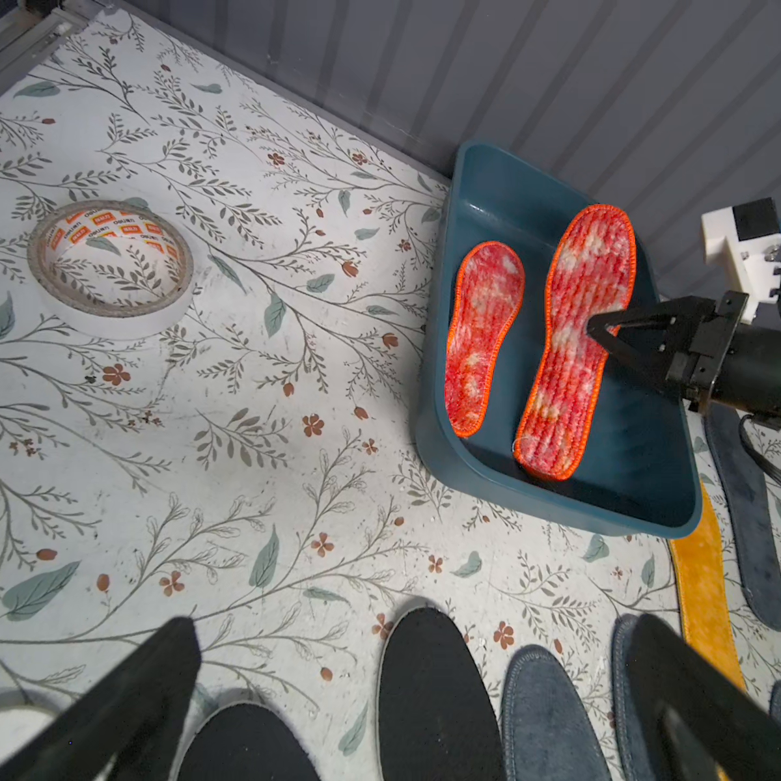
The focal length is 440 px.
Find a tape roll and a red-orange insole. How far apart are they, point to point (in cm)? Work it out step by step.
Tape roll: pixel (109, 258), depth ~ 30.6 cm
Red-orange insole: pixel (487, 283), depth ~ 44.2 cm
Offset in the image plane ~ 28.8 cm
Depth offset = 44.2 - 30.6 = 13.6 cm
Straight-line distance = sqrt(offset in the image plane**2 + depth offset**2) = sqrt(28.8**2 + 13.6**2) = 31.8 cm
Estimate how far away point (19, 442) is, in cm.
24.1
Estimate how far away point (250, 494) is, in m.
0.281
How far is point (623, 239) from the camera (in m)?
0.373
